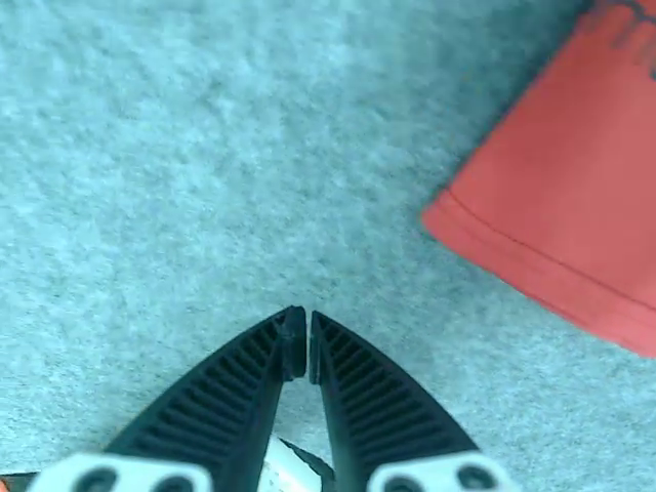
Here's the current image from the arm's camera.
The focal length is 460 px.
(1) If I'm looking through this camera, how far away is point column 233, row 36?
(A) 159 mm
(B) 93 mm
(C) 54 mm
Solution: (A)
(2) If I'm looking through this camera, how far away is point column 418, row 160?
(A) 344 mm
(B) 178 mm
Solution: (B)
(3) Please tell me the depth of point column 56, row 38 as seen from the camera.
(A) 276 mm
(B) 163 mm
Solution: (B)
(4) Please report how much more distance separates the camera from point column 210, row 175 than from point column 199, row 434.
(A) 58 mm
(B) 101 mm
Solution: (B)
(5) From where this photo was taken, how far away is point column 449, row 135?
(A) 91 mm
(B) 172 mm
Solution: (B)
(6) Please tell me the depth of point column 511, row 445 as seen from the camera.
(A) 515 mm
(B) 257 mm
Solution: (B)
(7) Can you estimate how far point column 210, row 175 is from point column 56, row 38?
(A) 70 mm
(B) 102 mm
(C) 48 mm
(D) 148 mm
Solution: (A)
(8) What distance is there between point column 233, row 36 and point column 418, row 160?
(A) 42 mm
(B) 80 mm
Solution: (B)
